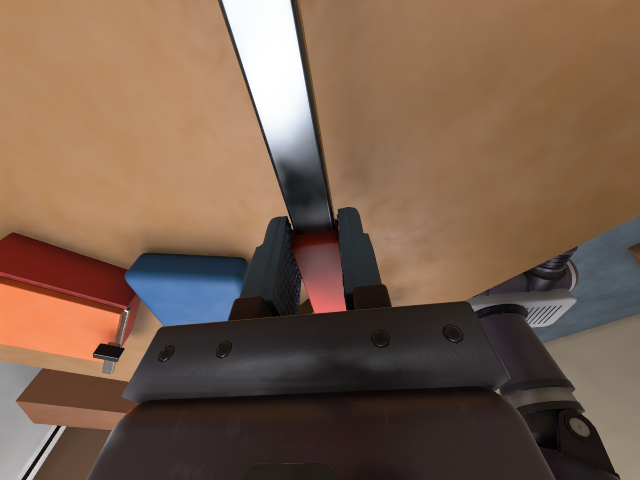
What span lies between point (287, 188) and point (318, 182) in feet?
0.047

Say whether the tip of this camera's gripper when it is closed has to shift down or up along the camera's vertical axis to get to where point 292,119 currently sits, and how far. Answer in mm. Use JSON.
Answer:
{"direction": "up", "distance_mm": 43}

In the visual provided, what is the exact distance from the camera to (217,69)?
0.180 meters

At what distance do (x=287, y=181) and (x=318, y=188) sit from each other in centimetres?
1.4

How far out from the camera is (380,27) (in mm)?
163

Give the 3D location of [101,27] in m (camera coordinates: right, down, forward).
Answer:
(-0.157, -0.153, 0.164)

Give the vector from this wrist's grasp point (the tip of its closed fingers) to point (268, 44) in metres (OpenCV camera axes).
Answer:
(-0.015, -0.058, -0.063)

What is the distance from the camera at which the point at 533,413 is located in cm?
56.1

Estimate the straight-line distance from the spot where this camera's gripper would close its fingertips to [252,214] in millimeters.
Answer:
168

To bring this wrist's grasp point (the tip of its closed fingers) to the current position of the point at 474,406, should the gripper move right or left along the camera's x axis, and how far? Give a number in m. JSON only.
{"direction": "right", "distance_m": 0.032}

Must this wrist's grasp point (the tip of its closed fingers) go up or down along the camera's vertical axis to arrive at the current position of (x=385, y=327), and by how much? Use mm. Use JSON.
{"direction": "down", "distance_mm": 25}

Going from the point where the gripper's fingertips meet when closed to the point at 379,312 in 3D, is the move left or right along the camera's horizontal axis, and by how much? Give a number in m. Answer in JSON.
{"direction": "right", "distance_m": 0.018}

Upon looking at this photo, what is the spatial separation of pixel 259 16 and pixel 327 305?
13.9 centimetres

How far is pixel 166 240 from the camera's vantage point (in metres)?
0.306

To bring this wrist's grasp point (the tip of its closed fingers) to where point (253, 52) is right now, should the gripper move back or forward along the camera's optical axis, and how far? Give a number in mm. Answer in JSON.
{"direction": "back", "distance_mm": 61}

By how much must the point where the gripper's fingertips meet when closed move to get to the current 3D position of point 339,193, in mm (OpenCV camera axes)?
(23, -51, 124)

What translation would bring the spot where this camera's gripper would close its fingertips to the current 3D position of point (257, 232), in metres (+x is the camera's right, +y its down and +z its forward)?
(-0.080, -0.009, 0.164)

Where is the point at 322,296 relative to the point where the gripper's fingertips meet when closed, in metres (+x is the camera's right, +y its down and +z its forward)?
(0.003, 0.037, 0.012)

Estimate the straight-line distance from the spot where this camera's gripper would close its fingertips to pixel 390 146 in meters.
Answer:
0.144

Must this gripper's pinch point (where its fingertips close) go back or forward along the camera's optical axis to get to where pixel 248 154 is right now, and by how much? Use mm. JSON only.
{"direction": "forward", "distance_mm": 95}
